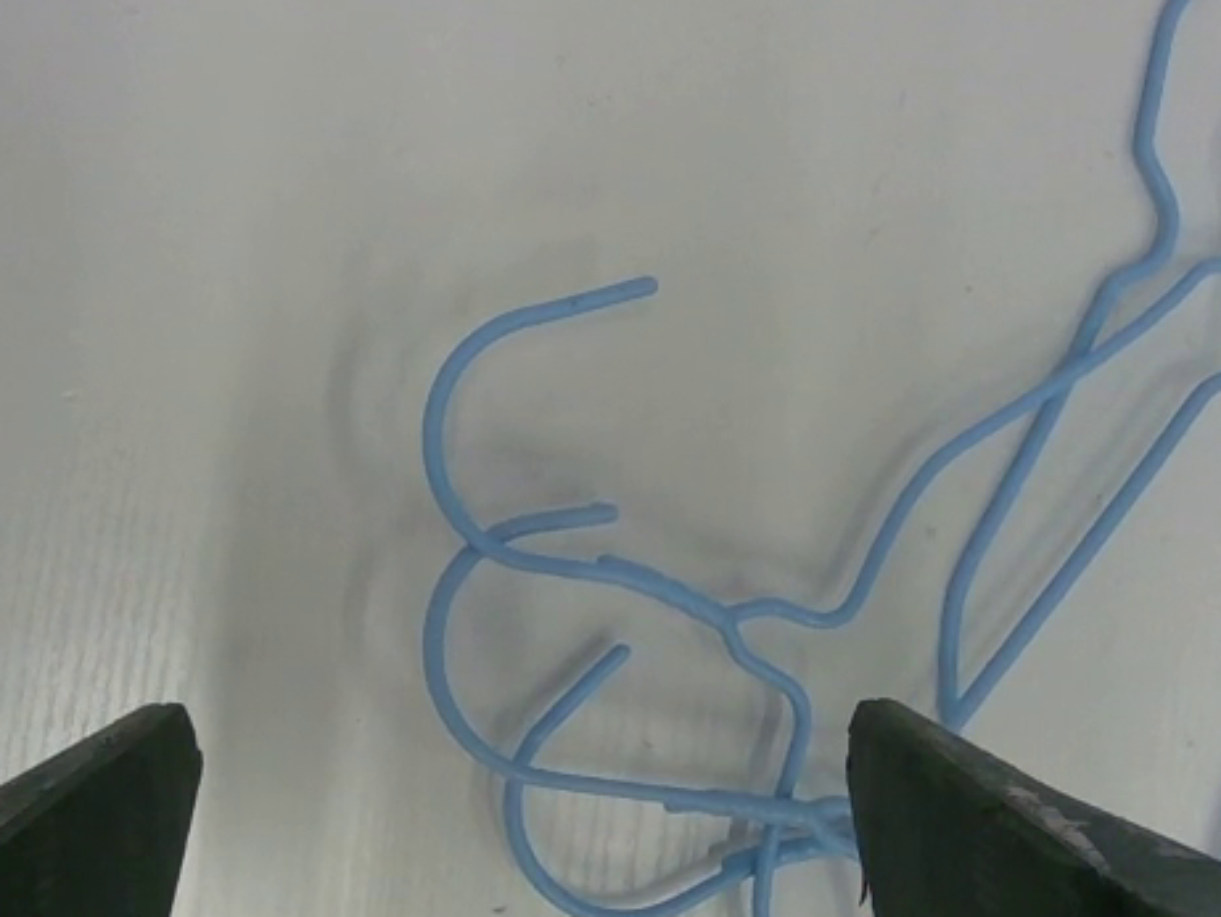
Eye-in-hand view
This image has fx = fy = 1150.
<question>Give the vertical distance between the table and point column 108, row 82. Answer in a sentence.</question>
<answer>Relative to the table, the height of point column 108, row 82 is 0 centimetres.</answer>
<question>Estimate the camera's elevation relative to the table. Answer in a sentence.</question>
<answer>The camera is 24 centimetres above the table.</answer>
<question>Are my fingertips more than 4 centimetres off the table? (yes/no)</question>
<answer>Yes</answer>
